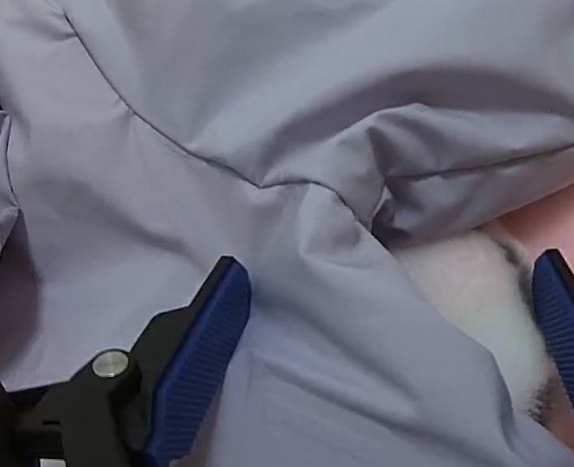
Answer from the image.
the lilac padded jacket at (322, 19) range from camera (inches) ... 5.0
